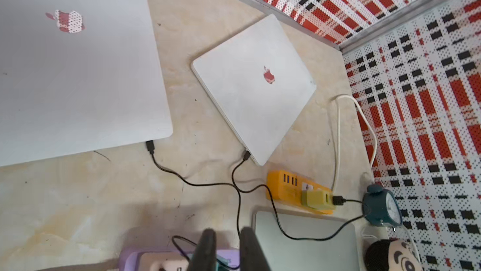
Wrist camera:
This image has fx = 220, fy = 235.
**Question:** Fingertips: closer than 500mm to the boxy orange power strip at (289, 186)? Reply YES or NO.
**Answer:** YES

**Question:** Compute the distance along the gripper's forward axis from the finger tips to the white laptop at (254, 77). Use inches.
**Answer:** That'd be 14.5in.

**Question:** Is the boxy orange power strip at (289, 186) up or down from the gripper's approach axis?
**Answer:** Move the gripper down.

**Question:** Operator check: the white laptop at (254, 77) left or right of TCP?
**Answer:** It's right for the white laptop at (254, 77).

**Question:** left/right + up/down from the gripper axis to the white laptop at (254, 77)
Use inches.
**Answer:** You'd move 2.3in right and 2.0in down.

